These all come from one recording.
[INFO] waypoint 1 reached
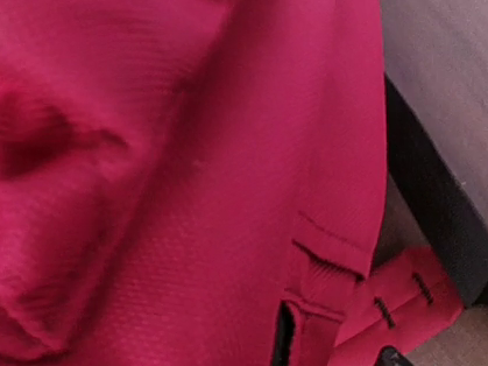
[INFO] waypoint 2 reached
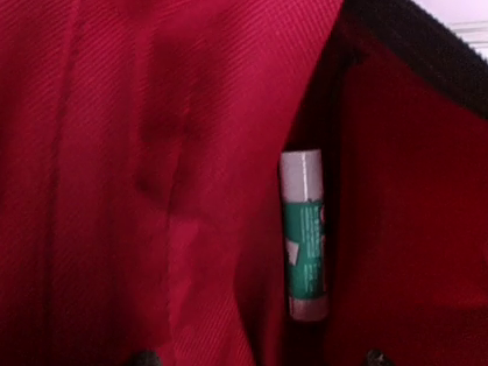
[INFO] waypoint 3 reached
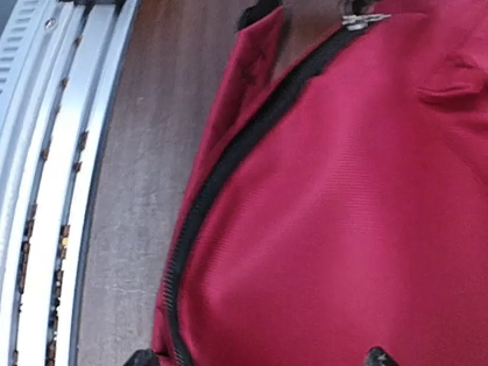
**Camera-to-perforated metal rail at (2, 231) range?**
Roughly 25.0cm.

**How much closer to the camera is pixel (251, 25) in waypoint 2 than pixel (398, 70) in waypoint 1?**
10.1cm.

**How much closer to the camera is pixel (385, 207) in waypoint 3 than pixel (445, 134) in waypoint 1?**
4.5cm.

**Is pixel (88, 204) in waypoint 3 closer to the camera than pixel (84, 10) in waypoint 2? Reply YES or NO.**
NO.

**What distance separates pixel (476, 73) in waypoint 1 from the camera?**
Roughly 19.0cm.

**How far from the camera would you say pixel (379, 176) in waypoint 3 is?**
Roughly 14.4cm.

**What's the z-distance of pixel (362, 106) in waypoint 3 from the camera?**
Roughly 15.4cm.

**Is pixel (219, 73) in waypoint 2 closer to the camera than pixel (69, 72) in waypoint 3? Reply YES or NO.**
YES.

